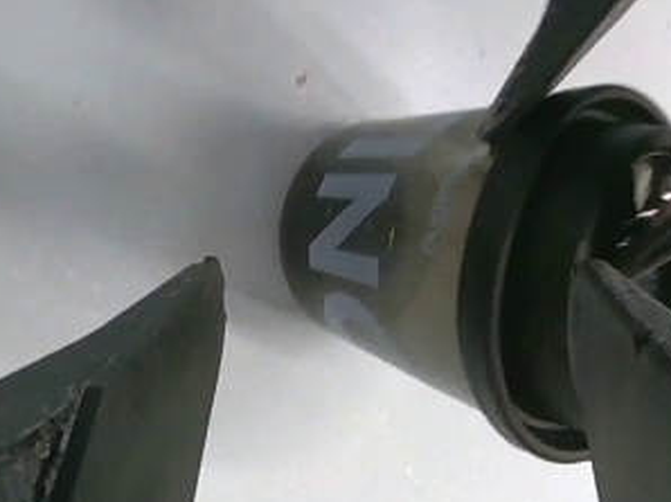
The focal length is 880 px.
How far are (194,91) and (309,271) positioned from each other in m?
0.059

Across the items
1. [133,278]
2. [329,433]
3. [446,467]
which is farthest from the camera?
[446,467]

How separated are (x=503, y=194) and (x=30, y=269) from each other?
0.115m

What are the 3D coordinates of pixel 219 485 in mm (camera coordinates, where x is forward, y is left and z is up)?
(261, 33, -66)

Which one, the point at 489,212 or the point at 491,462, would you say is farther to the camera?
the point at 491,462

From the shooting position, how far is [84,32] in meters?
0.217

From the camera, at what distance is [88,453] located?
0.091 meters

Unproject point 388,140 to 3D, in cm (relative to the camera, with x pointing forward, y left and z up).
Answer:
(23.1, -1.4, 2.9)

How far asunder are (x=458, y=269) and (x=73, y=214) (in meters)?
0.097

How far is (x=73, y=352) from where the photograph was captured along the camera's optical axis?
108 mm

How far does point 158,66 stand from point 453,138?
81 millimetres

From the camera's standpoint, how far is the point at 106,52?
22.2cm

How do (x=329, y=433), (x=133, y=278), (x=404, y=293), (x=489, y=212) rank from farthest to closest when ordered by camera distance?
(x=329, y=433)
(x=133, y=278)
(x=404, y=293)
(x=489, y=212)

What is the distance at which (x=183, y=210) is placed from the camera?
0.242 m

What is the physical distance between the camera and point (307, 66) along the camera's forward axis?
26.2 cm

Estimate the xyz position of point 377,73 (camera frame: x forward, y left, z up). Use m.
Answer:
(0.279, -0.014, 0.057)

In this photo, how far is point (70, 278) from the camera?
0.224 metres

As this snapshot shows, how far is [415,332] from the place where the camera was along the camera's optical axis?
0.210 meters

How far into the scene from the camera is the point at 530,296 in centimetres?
18.3

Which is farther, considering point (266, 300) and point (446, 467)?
point (446, 467)

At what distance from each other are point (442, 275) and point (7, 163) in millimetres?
105

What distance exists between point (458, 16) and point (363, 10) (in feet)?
0.141

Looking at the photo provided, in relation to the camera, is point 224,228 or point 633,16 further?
point 633,16
